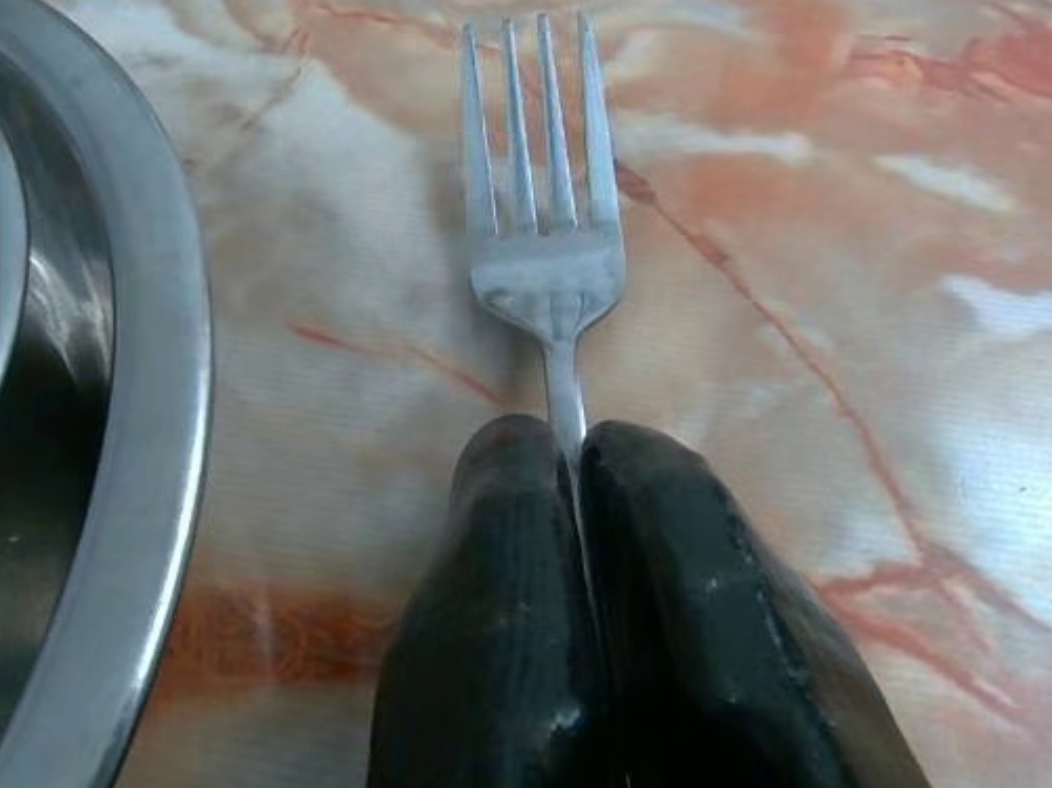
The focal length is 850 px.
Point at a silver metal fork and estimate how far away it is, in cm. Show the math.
Location: (546, 270)
Endpoints: (470, 247), (620, 233)
Apparent size = √((620 - 470)² + (247 - 233)²) = 151 px
Actual size ≈ 2.3 cm
Depth = focal length × actual size / apparent size = 850 × 2.3 / 151 = 12.9 cm
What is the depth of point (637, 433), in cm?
9.3
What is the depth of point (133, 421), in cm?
7.2
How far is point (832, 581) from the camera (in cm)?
10.7
